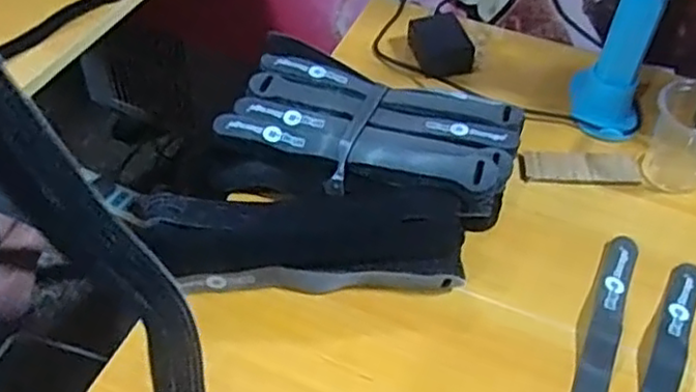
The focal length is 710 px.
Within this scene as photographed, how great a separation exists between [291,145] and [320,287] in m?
0.115

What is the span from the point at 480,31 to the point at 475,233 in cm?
32.6

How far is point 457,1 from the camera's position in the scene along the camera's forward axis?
30.09 inches

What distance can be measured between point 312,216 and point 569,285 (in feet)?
0.601

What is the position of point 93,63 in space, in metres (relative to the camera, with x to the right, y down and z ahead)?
(-0.444, -0.231, 1.244)

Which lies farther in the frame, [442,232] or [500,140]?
[500,140]

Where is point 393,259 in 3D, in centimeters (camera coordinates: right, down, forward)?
(2.9, 4.2, 46.3)

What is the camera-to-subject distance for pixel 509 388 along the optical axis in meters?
0.422

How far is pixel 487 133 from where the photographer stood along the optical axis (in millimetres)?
524

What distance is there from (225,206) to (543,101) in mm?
390

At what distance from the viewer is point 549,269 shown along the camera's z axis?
1.629ft

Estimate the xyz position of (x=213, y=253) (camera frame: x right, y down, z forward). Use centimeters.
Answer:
(-8.6, 3.7, 45.5)

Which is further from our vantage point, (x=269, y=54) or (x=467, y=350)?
(x=269, y=54)

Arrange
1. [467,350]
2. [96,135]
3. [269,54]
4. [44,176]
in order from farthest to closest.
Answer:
[96,135] > [269,54] > [467,350] > [44,176]

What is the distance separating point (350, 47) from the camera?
689mm

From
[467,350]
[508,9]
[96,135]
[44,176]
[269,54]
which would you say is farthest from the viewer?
[96,135]

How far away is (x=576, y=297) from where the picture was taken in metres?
0.480

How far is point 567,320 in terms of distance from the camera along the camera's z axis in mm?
464

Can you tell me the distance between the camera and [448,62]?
2.136ft

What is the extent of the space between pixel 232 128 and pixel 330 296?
5.90 inches

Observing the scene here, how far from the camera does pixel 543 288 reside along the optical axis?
0.485m

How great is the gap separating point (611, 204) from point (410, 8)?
1.007ft

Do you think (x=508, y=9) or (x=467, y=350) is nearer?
(x=467, y=350)
